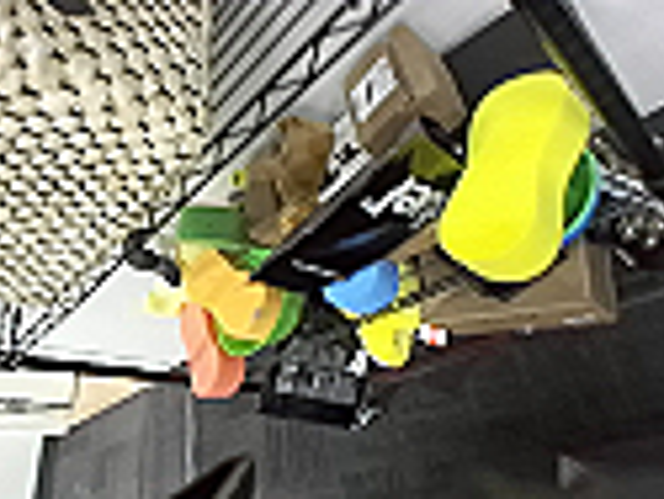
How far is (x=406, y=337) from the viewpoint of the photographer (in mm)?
1089

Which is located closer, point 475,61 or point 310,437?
point 475,61

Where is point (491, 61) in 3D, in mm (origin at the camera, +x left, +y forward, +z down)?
(-219, 641, -259)

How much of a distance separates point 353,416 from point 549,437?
456 millimetres

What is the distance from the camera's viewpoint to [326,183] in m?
0.76

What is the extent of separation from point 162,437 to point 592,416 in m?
1.92

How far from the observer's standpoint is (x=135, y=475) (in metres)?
2.29

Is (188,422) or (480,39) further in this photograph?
(188,422)

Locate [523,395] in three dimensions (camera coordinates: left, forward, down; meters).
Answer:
(-0.463, 1.124, 0.354)

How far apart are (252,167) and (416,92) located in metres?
0.35

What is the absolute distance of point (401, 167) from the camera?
49.2 cm

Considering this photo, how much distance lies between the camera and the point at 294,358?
1.11m

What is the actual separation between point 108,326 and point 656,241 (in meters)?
1.61

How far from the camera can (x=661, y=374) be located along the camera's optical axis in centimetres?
94.8

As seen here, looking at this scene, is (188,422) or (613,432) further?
(188,422)

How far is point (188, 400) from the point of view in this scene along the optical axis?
7.046ft

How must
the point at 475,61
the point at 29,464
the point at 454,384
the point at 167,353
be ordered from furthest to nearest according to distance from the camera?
1. the point at 29,464
2. the point at 167,353
3. the point at 454,384
4. the point at 475,61

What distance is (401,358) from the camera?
3.608 feet

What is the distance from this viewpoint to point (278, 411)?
108.3 centimetres

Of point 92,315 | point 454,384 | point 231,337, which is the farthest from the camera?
point 92,315

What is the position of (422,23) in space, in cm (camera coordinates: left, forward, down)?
(-14.0, 72.3, -35.0)

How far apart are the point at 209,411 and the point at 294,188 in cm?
156.0

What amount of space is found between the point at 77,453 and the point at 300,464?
206.7 cm
